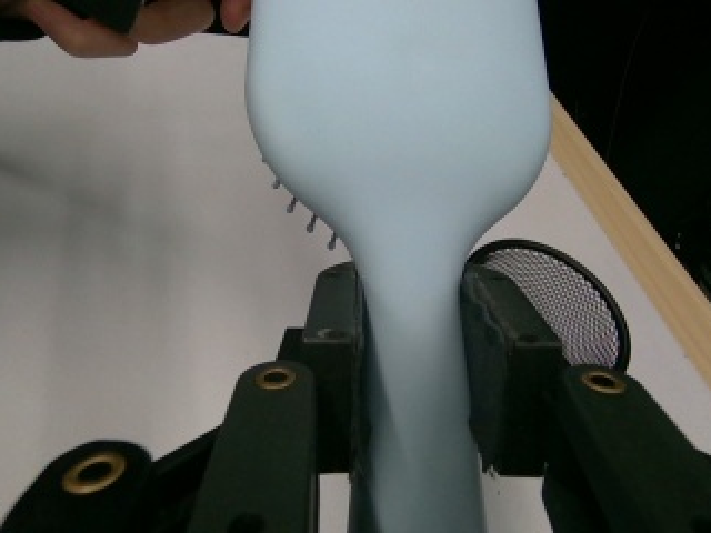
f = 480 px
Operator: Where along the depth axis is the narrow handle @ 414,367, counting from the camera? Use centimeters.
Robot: 8.7
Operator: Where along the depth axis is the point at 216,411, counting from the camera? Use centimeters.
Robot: 26.8
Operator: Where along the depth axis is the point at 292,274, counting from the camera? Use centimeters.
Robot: 33.4
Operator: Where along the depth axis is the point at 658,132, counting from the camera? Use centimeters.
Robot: 124.2
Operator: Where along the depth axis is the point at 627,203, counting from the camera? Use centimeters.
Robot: 50.5
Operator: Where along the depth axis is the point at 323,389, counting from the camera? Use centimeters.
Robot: 7.2
